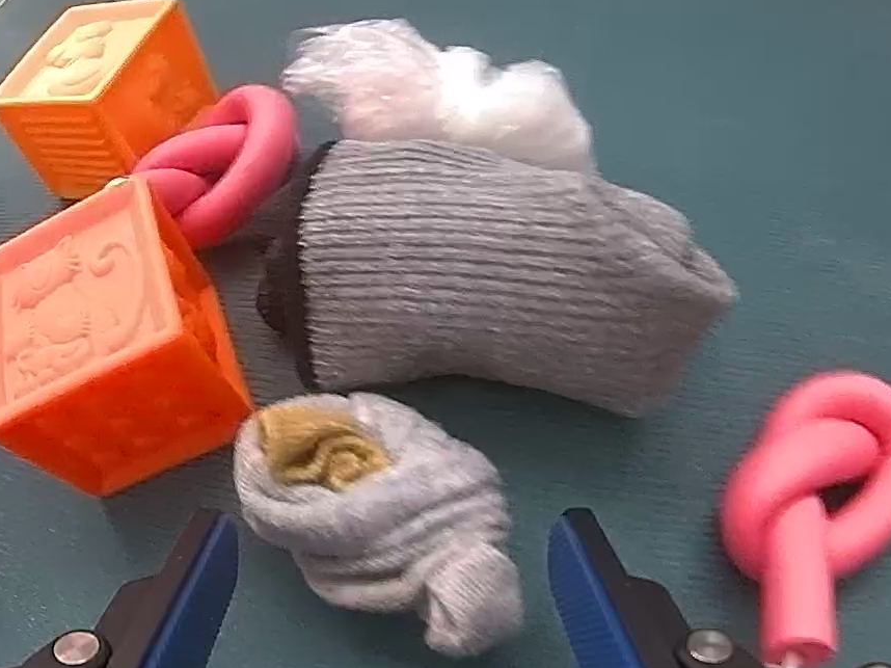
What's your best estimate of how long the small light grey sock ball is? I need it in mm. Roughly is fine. 62
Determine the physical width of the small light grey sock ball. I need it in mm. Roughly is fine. 43
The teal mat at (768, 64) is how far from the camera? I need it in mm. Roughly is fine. 207
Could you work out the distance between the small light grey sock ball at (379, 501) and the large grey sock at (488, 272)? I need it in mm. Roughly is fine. 50
